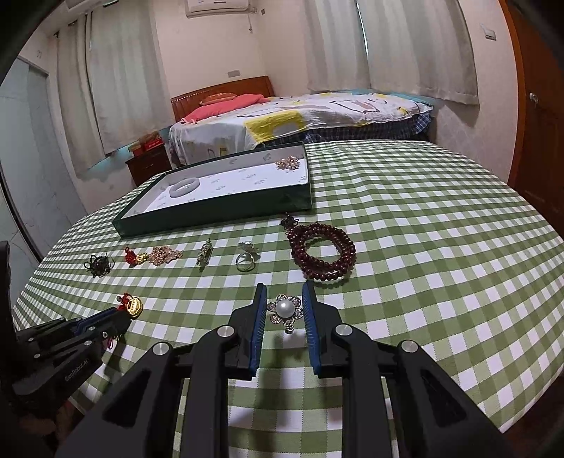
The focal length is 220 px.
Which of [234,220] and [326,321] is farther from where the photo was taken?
[234,220]

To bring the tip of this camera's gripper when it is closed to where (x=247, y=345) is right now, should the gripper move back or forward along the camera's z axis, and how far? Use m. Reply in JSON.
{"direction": "back", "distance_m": 0.054}

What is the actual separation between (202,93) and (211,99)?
11.83 inches

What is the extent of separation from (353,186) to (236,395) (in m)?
0.28

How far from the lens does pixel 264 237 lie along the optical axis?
229 millimetres

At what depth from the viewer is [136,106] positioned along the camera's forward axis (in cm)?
163.5

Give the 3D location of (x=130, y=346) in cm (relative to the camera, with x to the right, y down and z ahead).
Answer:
(-13.7, 9.8, 13.7)

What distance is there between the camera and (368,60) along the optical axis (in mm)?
1252

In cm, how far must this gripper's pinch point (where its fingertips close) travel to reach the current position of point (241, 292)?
5.9

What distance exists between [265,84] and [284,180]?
289.3 cm

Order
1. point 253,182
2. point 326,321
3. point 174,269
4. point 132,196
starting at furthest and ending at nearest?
point 132,196 > point 253,182 > point 174,269 > point 326,321

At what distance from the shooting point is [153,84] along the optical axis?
1619 millimetres

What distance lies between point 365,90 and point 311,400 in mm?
2045

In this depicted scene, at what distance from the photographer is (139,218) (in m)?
0.27

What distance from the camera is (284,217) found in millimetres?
253

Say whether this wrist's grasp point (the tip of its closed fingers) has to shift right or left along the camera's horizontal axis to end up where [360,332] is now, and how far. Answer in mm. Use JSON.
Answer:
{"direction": "right", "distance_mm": 29}

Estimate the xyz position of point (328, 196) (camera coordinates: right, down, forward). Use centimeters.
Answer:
(5.8, -5.3, 28.0)

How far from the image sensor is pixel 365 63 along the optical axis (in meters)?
1.29

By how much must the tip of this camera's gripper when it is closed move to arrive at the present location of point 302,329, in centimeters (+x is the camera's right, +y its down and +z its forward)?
(1.1, 2.7, 0.9)

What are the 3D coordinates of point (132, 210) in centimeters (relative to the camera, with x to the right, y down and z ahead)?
(-28.7, -4.9, 33.2)

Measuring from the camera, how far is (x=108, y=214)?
1.412 feet

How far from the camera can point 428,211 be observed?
215 mm

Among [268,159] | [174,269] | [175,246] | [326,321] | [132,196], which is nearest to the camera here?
[326,321]

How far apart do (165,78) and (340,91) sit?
1895mm

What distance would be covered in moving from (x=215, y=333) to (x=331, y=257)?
135mm

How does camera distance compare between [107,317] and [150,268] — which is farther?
[150,268]
